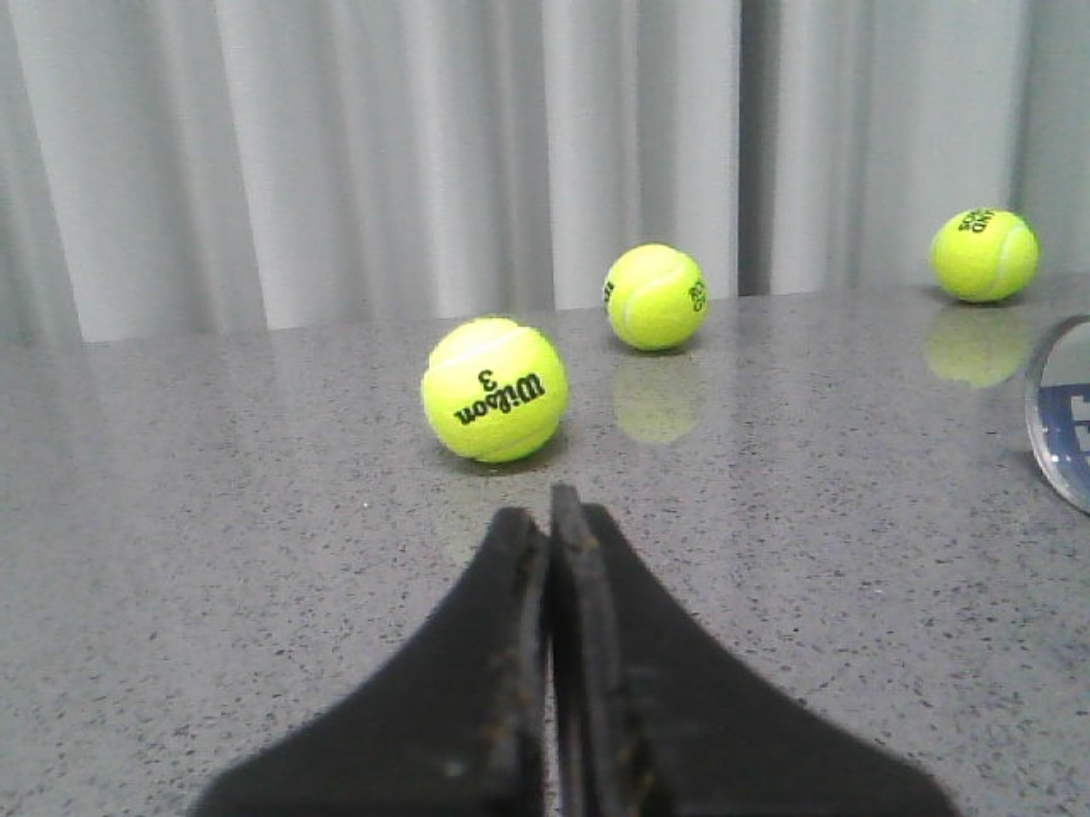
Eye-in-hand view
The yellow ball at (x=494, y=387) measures seven centimetres across.
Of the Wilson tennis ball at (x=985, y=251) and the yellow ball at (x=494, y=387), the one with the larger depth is the Wilson tennis ball.
